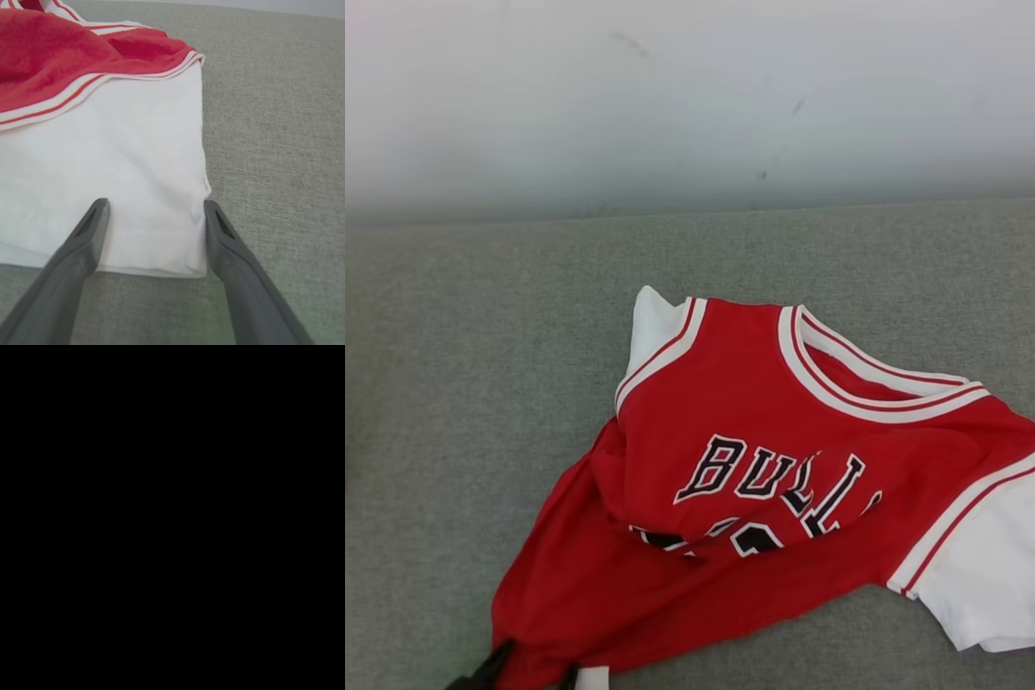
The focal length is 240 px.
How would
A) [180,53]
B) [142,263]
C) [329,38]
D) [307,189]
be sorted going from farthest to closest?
[329,38], [180,53], [307,189], [142,263]

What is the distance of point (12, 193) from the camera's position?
0.339 feet

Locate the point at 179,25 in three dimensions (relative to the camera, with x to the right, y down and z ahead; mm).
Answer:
(7, -146, 232)

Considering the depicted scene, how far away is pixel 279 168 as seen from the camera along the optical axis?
0.131 metres

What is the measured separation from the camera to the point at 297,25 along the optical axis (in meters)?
0.252

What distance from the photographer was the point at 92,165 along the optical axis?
116 millimetres

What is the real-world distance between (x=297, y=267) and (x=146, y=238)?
6.7cm

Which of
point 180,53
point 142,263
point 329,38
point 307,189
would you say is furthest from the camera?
point 329,38

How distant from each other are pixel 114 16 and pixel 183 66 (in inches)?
6.05

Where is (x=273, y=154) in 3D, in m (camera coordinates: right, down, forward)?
(0.057, -0.010, 0.136)

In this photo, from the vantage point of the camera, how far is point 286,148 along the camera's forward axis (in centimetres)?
13.9

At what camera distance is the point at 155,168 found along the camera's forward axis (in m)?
0.111

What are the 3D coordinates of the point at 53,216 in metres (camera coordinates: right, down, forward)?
(-0.053, 0.019, 0.102)

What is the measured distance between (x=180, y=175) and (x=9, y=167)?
0.083 m

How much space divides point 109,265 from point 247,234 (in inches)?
2.50

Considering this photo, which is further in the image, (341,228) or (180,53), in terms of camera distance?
(180,53)

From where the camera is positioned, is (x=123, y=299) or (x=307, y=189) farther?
(x=307, y=189)

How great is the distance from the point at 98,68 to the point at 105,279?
0.121 m

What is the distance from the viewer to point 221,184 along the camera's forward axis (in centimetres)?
12.4

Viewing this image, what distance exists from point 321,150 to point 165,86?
9.7 centimetres

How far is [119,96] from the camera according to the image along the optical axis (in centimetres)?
13.2

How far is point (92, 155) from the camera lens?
11.8 cm

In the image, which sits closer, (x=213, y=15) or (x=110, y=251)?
(x=110, y=251)
